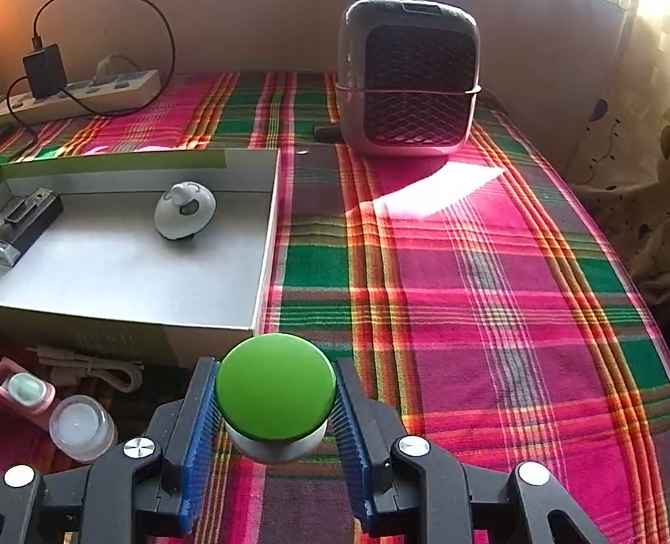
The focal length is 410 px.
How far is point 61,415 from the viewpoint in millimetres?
133

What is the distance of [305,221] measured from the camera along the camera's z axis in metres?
0.26

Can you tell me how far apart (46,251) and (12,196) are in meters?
0.10

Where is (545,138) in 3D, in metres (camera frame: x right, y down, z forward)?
(0.346, -0.209, 0.565)

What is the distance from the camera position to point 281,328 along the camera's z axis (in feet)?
0.66

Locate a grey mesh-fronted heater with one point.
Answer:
[408,84]

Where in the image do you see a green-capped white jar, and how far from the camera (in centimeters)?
(277, 386), 10.6 centimeters

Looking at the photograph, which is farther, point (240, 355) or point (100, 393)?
point (100, 393)

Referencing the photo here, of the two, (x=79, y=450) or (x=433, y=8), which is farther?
(x=433, y=8)

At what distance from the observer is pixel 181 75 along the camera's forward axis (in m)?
0.49

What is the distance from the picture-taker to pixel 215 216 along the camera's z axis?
0.26 m

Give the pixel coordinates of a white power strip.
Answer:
(83, 97)

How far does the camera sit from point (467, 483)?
7.1 centimetres

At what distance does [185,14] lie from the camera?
43.3cm

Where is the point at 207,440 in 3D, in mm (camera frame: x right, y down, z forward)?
(-30, 41, 88)

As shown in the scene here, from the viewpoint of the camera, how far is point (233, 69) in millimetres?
495

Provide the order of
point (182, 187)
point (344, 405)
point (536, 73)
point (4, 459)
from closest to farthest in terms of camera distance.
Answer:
point (344, 405) → point (4, 459) → point (182, 187) → point (536, 73)

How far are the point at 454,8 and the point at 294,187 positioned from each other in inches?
7.74

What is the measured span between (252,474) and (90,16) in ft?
1.97

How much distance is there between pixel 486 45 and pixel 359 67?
323 millimetres
